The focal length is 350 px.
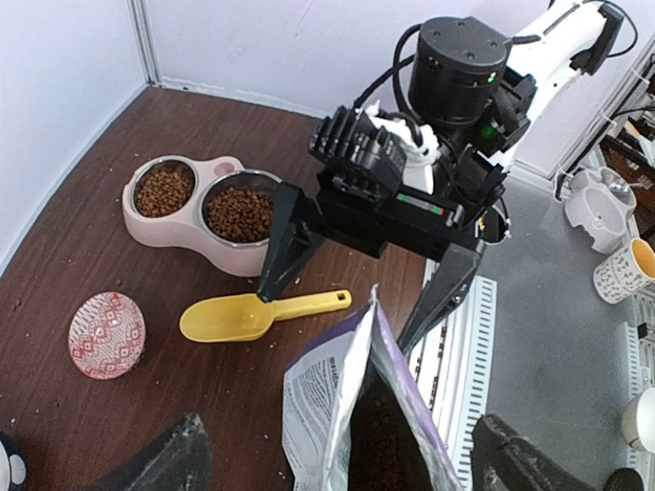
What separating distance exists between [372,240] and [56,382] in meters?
0.490

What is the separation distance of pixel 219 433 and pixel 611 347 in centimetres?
68.1

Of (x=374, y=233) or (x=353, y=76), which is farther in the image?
(x=353, y=76)

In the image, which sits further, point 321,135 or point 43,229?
point 43,229

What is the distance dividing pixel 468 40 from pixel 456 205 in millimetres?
109

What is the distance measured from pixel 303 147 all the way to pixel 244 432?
0.500 m

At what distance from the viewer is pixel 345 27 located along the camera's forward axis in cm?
58.5

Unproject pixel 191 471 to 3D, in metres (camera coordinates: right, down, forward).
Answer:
(-0.039, 0.064, 0.081)

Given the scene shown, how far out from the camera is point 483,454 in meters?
0.082

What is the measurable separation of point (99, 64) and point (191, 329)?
24.04 inches

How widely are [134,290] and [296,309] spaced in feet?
0.820

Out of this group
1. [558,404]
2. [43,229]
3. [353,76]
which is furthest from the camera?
[353,76]

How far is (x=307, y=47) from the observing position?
0.642 metres

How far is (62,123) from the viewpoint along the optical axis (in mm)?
539

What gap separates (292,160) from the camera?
2.079ft

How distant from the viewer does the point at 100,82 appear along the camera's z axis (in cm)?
60.4

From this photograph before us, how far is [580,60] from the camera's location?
31.9 cm

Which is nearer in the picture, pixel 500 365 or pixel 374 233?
pixel 374 233

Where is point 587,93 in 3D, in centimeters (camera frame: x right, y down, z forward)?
(49.5, -29.7, 50.7)

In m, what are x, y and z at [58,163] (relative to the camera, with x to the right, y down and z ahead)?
(-0.546, -0.169, 0.561)

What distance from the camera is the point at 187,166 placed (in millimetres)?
538

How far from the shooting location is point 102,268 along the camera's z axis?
0.483m

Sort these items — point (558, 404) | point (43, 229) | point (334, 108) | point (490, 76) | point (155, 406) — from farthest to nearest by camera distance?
point (334, 108)
point (43, 229)
point (558, 404)
point (155, 406)
point (490, 76)
